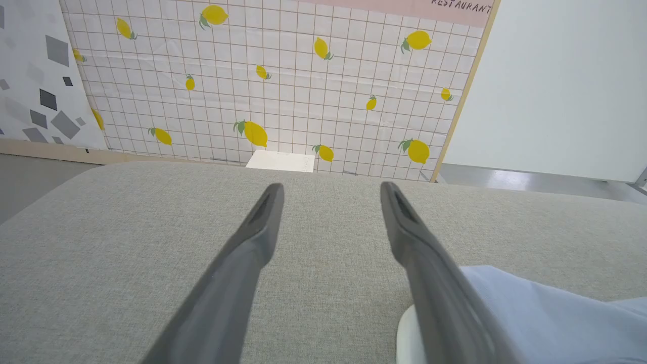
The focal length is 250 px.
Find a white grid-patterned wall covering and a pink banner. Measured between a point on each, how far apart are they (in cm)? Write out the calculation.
White grid-patterned wall covering: pixel (304, 104), depth ≈ 83.4 cm
Pink banner: pixel (452, 14), depth ≈ 68.8 cm
Difference across the image ≈ 48.7 cm
Depth difference = 83.4 - 68.8 = 14.6 cm
Straight-line distance = sqrt(difference across the image^2 + depth difference^2) = sqrt(48.7^2 + 14.6^2) = 50.8 cm
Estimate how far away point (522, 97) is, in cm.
95.5
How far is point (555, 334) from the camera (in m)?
0.189
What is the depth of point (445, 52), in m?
0.738
